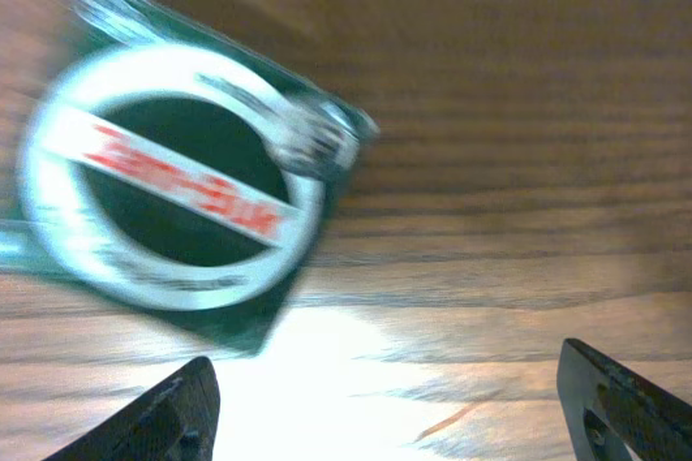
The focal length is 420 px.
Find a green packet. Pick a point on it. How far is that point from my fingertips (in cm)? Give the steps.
Where the fingertips would meet: at (375, 387), depth ≈ 9.5 cm
Green packet: at (190, 149), depth ≈ 10.1 cm
Ahead = object depth - fingertip depth = 10.1 - 9.5 = 0.6 cm
Right of the fingertips ≈ -4.4 cm
Down from the fingertips ≈ -5.5 cm
Distance = √(ahead² + right² + down²) = √(0.6² + (-4.4)² + (-5.5)²) = 7.1 cm
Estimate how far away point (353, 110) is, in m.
0.115
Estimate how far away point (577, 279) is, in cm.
13.6
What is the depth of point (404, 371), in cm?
13.0
